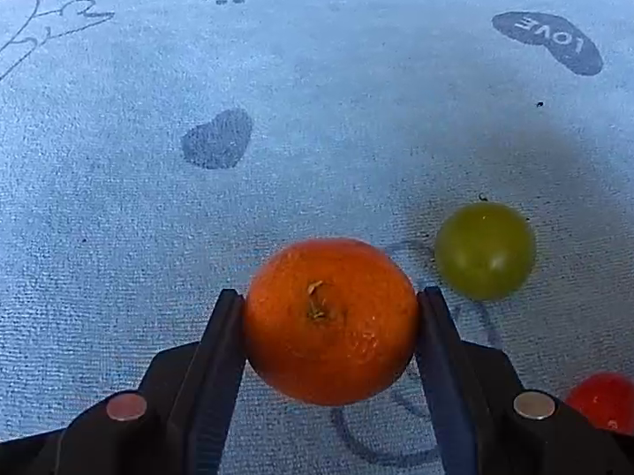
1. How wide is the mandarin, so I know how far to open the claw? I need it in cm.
3.7
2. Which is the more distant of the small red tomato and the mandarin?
small red tomato
